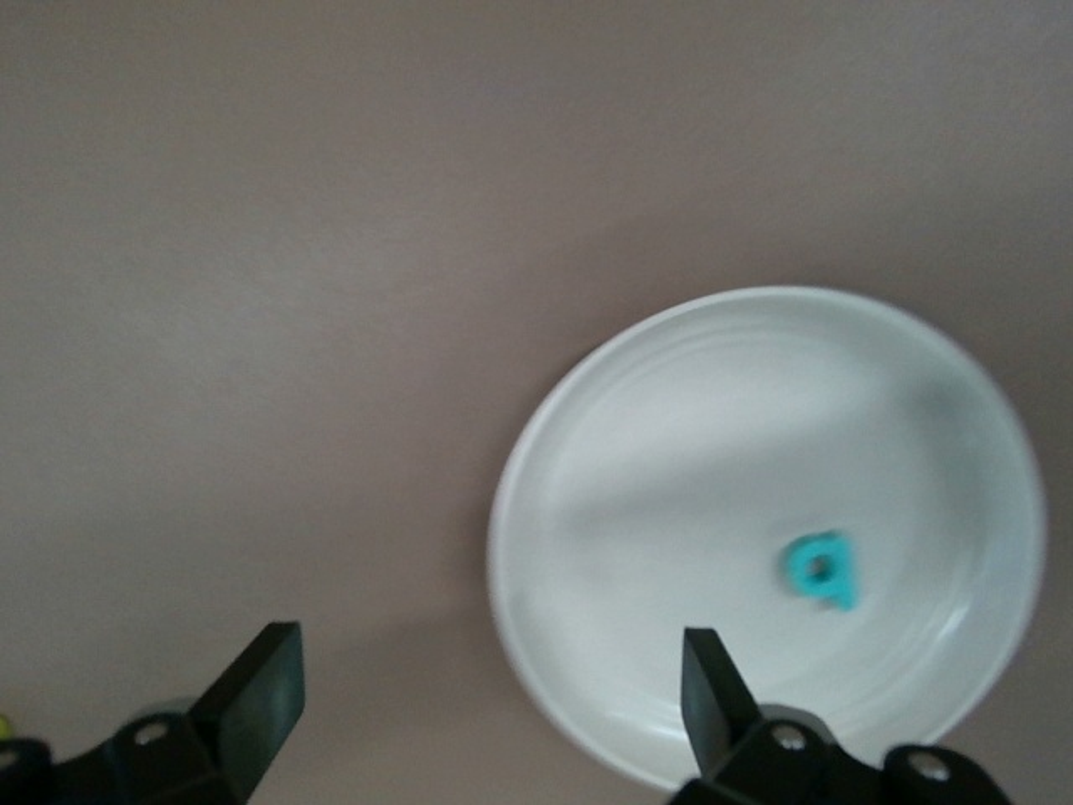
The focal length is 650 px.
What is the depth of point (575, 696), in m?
0.26
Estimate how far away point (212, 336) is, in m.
0.26
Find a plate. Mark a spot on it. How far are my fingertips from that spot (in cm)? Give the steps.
Where the fingertips would meet: pixel (498, 641), depth ≈ 16.4 cm
Plate: pixel (788, 470), depth ≈ 25.2 cm
Forward = object depth - fingertip depth = 25.2 - 16.4 = 8.8 cm
Right of the fingertips ≈ 10.7 cm
Down from the fingertips ≈ -3.4 cm
Distance = √(forward² + right² + down²) = √(8.8² + 10.7² + (-3.4)²) = 14.3 cm
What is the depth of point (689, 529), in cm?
25.8
